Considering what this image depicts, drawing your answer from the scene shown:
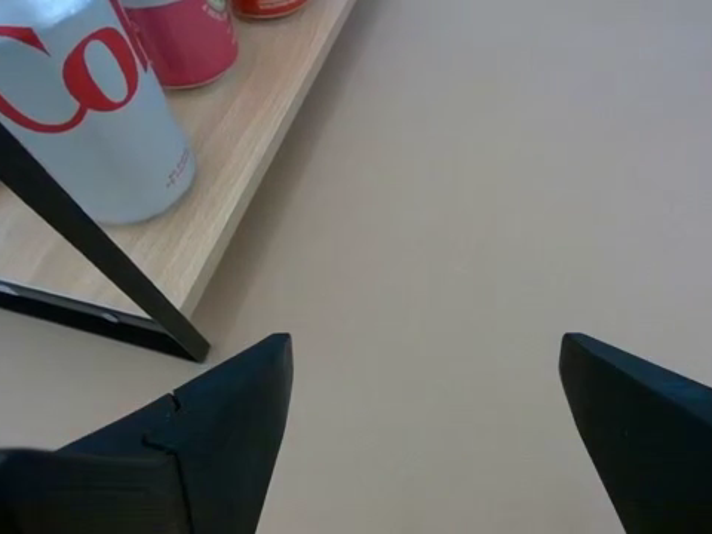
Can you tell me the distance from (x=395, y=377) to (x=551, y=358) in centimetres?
8.6

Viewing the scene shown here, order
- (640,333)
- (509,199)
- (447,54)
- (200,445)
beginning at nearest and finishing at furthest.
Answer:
(200,445) < (640,333) < (509,199) < (447,54)

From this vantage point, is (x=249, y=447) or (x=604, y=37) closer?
(x=249, y=447)

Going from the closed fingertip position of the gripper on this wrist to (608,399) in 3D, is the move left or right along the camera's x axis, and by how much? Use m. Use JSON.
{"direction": "right", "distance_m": 0.030}

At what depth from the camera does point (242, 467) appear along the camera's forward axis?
8.0cm

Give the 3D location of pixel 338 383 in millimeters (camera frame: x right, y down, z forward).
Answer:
(-9, 61, 253)

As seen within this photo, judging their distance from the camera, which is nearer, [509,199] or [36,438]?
[36,438]

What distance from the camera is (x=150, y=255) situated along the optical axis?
24.8 cm

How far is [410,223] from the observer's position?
0.315m

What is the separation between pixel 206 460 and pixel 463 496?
0.598 feet

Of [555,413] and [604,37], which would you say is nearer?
[555,413]

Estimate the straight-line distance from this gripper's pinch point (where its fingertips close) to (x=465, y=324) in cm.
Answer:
16.9

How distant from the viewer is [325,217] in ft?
1.060

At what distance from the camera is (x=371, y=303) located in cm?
28.2

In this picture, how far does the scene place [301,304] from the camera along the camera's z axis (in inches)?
11.20

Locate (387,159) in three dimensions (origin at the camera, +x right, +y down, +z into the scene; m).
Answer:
(0.023, -0.077, 0.346)

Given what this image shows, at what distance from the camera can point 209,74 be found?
30.4cm

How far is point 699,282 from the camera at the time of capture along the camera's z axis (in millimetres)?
275

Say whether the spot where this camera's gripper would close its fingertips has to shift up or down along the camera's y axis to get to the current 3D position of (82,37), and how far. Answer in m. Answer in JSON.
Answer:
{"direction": "up", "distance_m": 0.103}

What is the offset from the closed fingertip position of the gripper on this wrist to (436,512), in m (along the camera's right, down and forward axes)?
(0.020, 0.091, 0.104)

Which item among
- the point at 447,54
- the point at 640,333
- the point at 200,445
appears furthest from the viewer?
the point at 447,54

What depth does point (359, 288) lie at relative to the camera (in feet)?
0.948

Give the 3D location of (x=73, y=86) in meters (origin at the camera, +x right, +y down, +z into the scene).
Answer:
(-0.106, -0.068, 0.187)

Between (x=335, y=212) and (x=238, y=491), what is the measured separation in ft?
0.844

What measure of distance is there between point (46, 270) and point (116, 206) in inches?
1.96

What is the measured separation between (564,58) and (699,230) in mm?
183

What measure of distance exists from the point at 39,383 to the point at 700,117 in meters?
0.468
